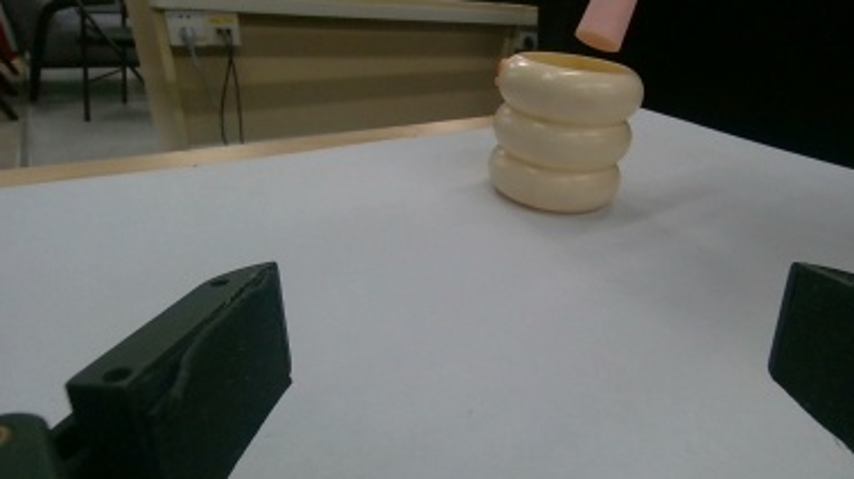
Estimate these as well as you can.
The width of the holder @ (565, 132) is 3.8 in.
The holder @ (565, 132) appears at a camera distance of 12.9 in.
